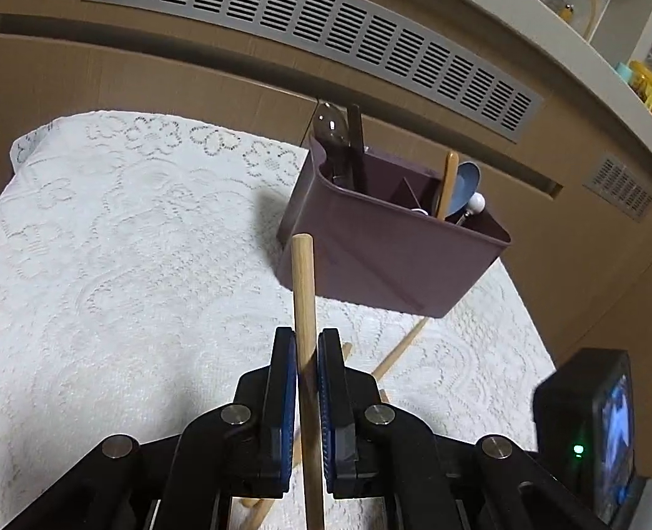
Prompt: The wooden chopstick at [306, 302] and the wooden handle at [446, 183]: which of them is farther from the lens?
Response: Of the wooden chopstick at [306, 302] and the wooden handle at [446, 183], the one with the larger depth is the wooden handle.

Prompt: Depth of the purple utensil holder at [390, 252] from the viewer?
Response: The distance from the camera to the purple utensil holder at [390, 252] is 0.301 m.

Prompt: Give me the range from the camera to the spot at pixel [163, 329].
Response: The camera is separated from the spot at pixel [163, 329] by 0.246 m.

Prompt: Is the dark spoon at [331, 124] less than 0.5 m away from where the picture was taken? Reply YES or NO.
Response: YES

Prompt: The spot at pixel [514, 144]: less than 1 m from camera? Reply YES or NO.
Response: YES

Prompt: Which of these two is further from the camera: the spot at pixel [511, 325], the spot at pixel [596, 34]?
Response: Comparing how far the spot at pixel [511, 325] and the spot at pixel [596, 34] are from the camera, the farther is the spot at pixel [596, 34].

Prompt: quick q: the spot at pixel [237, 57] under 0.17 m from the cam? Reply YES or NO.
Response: NO

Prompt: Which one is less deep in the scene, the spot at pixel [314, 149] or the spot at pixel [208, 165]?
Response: Measured from the camera, the closer of the spot at pixel [314, 149] and the spot at pixel [208, 165] is the spot at pixel [314, 149].

